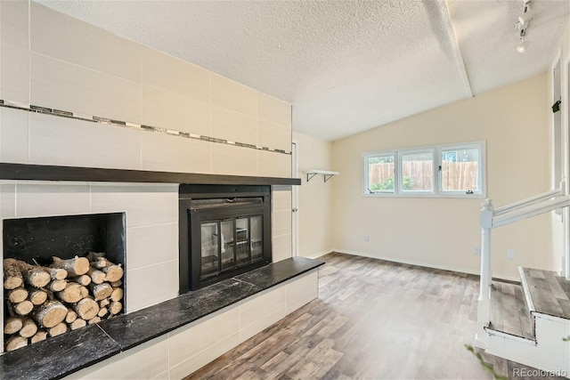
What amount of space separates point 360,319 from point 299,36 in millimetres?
2454

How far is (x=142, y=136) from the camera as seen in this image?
2045 mm

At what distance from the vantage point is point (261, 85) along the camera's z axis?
284cm

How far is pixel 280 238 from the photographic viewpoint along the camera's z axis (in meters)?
3.22

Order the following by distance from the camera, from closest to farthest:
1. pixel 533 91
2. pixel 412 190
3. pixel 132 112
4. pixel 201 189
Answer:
pixel 132 112, pixel 201 189, pixel 533 91, pixel 412 190

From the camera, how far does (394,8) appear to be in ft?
6.50

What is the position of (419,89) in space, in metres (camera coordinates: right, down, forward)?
(1.59, -1.19, 3.45)

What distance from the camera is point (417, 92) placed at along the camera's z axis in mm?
3547

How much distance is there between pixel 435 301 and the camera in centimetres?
310

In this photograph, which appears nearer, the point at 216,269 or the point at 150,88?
the point at 150,88

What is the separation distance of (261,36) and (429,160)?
11.0ft

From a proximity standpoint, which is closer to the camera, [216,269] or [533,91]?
[216,269]

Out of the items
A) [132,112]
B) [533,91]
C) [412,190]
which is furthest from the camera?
[412,190]

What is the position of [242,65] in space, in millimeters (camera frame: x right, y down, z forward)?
(-356, -1050, 2449)

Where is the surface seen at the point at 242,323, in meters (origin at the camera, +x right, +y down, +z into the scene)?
(-0.33, 1.05, 2.28)

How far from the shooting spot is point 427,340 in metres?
2.32

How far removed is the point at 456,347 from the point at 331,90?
2.59m

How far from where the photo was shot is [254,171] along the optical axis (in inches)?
115

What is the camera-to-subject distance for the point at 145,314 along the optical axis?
194 cm

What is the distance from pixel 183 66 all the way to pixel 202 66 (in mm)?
159

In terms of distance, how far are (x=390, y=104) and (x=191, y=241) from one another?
3030mm

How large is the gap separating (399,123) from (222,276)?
3.62 meters

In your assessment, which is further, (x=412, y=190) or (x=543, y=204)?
(x=412, y=190)
